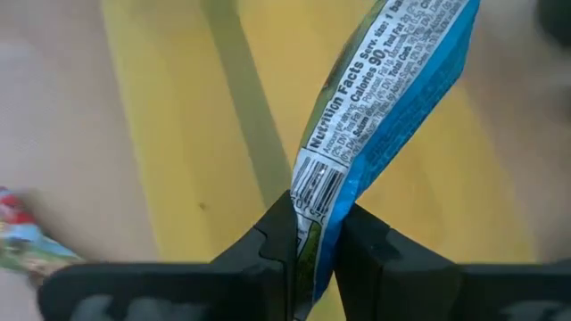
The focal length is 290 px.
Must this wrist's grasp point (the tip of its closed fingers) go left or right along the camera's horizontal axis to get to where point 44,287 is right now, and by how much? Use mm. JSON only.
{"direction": "left", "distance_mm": 38}

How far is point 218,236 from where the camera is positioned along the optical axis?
219 millimetres

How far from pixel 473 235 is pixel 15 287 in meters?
0.367

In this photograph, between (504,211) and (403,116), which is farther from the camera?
(504,211)

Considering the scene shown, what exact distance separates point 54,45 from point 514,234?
1.389 feet

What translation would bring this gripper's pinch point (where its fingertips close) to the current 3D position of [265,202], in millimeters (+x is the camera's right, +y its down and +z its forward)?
(-26, 16, 115)

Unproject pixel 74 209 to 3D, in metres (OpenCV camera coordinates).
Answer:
(-0.169, 0.042, 0.227)

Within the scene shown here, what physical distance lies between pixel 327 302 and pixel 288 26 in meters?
0.225

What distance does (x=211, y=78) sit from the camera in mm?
241

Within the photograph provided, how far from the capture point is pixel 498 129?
0.247 meters

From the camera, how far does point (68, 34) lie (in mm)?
256

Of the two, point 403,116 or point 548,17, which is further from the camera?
point 548,17

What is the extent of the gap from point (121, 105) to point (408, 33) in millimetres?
235

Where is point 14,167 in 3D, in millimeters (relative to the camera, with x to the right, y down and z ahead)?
(-225, 8, 235)

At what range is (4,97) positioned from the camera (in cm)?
24.7

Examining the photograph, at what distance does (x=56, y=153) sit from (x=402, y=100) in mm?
271

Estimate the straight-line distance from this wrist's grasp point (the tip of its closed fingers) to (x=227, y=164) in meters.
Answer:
0.133

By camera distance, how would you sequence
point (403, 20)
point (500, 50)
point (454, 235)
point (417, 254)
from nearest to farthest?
1. point (417, 254)
2. point (403, 20)
3. point (454, 235)
4. point (500, 50)

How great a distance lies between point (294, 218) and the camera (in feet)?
0.267

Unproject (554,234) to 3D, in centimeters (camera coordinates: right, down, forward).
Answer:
(21.6, 6.2, 22.7)

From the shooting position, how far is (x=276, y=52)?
244mm

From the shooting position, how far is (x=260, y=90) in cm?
23.8

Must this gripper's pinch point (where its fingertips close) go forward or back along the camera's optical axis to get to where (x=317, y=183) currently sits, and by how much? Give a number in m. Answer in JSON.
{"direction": "back", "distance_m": 0.023}

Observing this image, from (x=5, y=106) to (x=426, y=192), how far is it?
361 millimetres

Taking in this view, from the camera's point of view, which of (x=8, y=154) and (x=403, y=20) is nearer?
(x=403, y=20)

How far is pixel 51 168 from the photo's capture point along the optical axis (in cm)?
23.4

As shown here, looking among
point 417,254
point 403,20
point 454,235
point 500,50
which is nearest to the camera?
point 417,254
